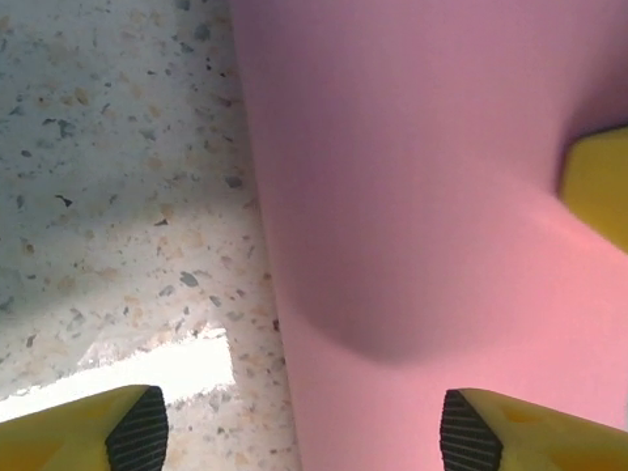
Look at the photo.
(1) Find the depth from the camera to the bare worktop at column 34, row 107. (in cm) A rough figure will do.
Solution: Around 10 centimeters
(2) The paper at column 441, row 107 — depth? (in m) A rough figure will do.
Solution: Around 0.09 meters
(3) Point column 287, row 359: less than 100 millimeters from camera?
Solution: Nope
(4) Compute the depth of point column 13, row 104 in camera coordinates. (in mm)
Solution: Around 97 millimeters
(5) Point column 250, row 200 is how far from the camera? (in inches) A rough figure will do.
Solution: Around 5 inches
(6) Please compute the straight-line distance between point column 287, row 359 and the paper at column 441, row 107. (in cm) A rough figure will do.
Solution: Around 8 centimeters
